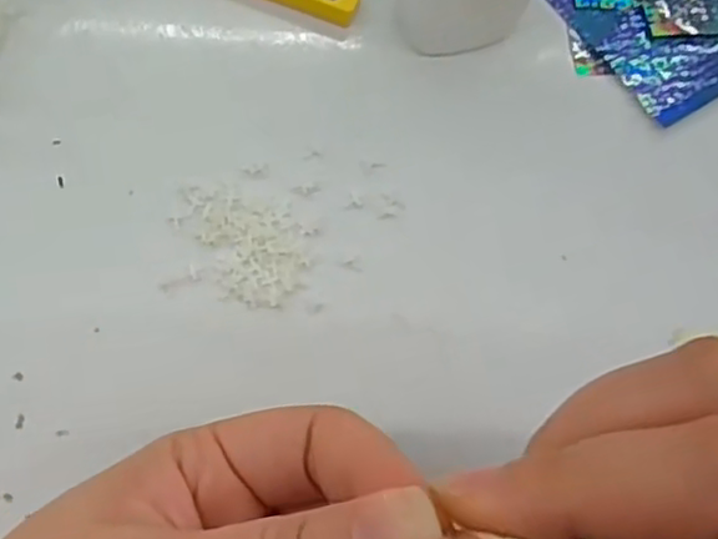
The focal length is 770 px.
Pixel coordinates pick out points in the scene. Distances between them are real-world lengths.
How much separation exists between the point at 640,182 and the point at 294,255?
0.121 meters

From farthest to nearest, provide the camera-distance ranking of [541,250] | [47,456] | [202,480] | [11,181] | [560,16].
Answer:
[560,16]
[541,250]
[11,181]
[47,456]
[202,480]

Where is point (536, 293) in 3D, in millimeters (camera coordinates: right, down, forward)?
(54, 7, 252)

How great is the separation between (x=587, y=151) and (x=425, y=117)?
0.183ft

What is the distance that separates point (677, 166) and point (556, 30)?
6.4 cm

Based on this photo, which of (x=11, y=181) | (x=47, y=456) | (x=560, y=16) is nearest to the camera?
(x=47, y=456)

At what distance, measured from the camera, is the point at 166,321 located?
227 millimetres

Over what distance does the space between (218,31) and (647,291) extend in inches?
6.54

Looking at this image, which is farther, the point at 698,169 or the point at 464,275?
the point at 698,169

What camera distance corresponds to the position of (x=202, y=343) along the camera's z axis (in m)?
0.227

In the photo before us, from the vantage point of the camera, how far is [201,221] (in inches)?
9.41

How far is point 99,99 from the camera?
0.819 ft

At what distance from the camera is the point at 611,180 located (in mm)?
275

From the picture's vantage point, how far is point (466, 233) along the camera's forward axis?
0.255 m

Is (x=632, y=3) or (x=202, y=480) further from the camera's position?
(x=632, y=3)

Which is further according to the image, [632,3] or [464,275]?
[632,3]

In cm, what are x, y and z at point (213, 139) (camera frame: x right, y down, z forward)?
(-4.9, -4.3, 25.3)

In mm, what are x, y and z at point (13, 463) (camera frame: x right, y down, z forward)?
(-96, 54, 205)

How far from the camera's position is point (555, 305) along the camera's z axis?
252 mm

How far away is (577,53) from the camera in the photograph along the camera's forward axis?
291mm

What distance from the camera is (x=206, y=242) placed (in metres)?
0.237

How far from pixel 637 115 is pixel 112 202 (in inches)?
7.18

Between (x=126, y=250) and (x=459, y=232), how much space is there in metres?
0.106
